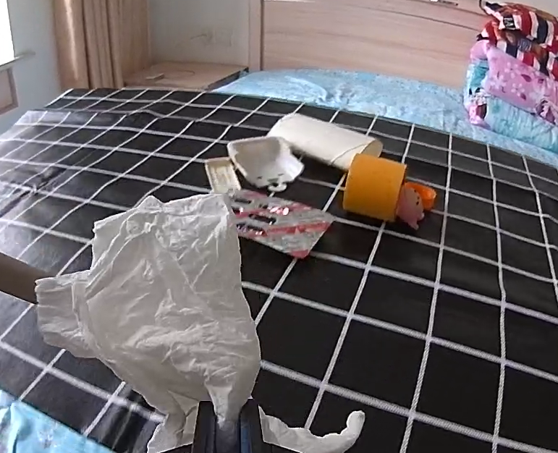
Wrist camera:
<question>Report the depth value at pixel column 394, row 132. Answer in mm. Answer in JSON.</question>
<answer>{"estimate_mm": 442}</answer>
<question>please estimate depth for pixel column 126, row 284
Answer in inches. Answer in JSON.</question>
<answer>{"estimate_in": 5.3}</answer>
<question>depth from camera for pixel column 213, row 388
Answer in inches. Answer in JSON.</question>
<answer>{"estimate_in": 4.5}</answer>
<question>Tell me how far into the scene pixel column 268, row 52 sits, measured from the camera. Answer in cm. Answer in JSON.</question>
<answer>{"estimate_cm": 179.1}</answer>
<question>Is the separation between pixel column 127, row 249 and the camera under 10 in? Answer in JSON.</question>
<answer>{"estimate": true}</answer>
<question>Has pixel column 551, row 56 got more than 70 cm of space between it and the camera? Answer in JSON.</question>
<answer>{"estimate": true}</answer>
